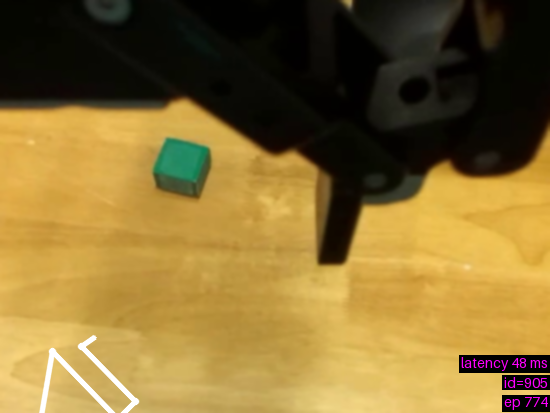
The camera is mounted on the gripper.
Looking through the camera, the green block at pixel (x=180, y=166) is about 45 centimetres away.
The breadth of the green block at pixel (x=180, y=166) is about 4 centimetres.
